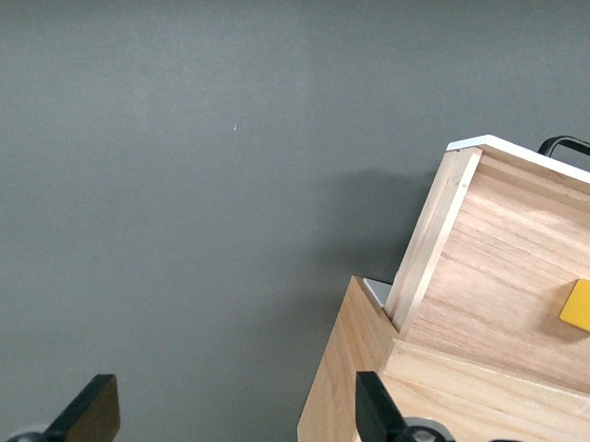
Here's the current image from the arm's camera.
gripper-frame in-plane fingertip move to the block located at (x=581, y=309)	right by 350 mm, down by 31 mm
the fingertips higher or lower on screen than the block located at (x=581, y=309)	lower
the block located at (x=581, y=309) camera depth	435 mm
